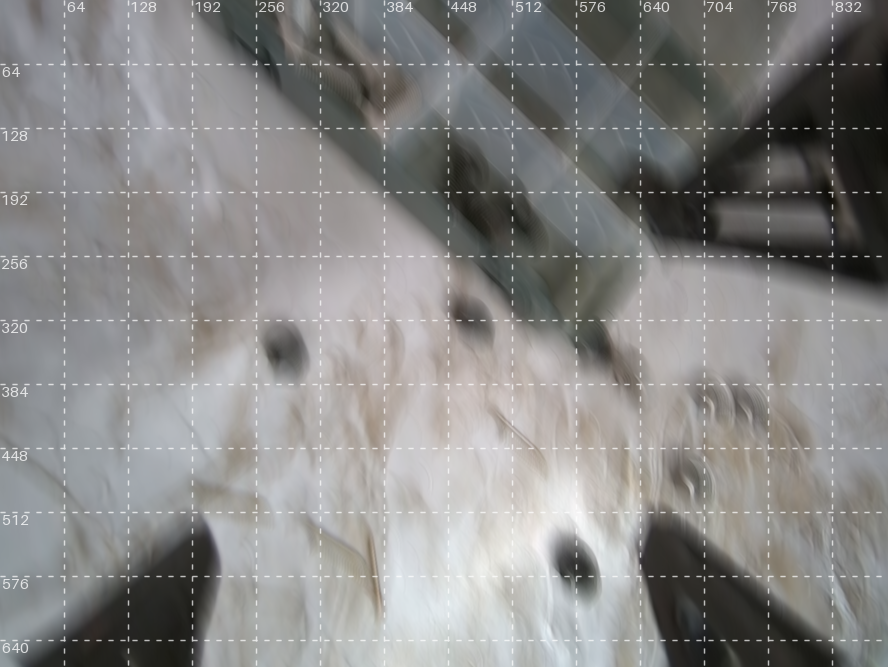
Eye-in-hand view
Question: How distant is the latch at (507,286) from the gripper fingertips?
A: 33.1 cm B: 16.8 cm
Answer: B

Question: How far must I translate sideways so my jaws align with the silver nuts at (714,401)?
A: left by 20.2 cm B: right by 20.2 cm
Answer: B

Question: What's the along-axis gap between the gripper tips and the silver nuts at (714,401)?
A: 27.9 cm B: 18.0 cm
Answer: B

